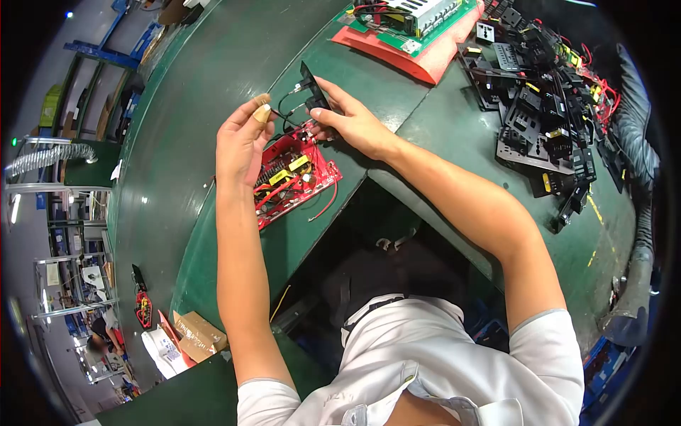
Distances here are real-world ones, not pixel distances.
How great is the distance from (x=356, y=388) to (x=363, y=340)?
0.575 feet

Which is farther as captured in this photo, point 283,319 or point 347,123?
point 283,319

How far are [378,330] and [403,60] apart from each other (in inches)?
19.85

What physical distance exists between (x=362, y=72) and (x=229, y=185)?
301 mm

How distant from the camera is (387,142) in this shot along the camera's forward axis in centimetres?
26.9

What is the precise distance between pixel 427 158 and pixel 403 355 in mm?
272

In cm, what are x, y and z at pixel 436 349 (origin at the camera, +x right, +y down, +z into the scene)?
(13.3, 17.4, 22.6)

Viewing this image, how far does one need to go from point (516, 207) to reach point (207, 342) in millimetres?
671

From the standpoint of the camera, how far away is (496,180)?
0.27m

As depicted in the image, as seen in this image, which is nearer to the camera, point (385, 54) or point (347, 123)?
point (347, 123)

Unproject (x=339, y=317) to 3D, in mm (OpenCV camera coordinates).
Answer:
(8, 243, 487)

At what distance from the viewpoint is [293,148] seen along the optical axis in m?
0.37

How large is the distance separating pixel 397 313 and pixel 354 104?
36.9cm

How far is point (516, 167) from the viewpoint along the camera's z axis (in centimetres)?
25.1

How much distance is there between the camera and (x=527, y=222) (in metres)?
0.19

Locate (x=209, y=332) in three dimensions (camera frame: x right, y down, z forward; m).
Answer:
(-0.331, 0.304, 0.439)

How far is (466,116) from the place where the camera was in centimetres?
28.0

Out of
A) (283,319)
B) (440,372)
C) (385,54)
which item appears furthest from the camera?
(283,319)

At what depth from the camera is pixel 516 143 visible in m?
0.23

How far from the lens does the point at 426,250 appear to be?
1.621 feet

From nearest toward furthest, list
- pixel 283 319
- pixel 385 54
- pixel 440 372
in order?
pixel 440 372, pixel 385 54, pixel 283 319

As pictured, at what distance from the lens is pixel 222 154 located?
0.806 ft
